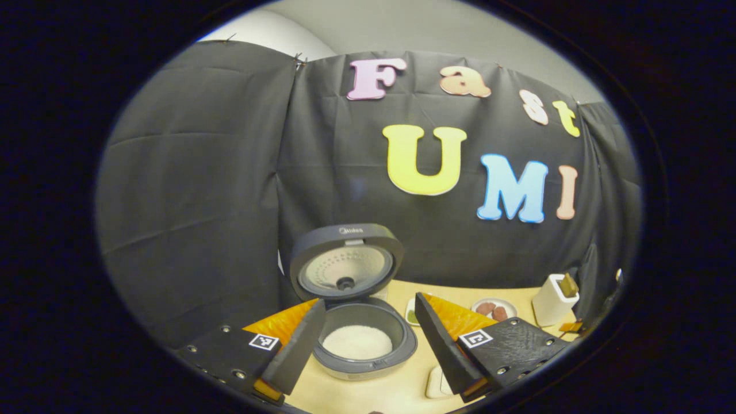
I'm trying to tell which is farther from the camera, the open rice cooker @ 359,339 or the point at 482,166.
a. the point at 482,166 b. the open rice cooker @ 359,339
a

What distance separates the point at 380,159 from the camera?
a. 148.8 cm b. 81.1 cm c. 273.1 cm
b

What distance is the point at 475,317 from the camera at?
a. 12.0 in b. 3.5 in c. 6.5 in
b

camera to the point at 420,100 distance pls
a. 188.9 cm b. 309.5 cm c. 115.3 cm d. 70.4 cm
d

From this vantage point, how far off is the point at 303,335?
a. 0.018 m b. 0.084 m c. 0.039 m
b

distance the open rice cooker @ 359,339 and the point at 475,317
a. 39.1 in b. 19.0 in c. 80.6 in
b

